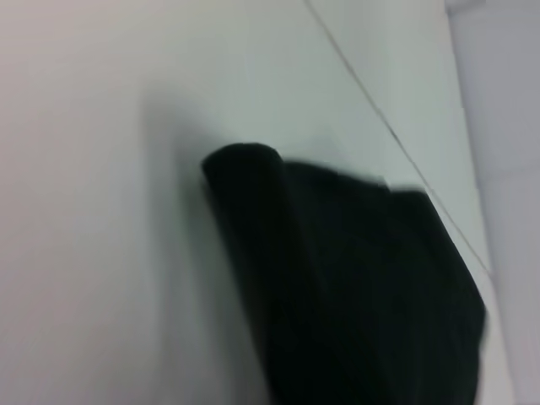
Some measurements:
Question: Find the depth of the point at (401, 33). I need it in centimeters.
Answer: 61.0 cm.

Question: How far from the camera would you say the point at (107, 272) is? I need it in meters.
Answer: 0.153 m.

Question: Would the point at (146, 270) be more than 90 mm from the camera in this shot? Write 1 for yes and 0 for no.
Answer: 1

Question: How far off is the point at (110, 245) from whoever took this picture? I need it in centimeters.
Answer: 15.7 cm.

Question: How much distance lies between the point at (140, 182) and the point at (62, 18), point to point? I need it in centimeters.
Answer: 5.6 cm.

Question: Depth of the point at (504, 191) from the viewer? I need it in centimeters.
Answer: 86.0 cm.

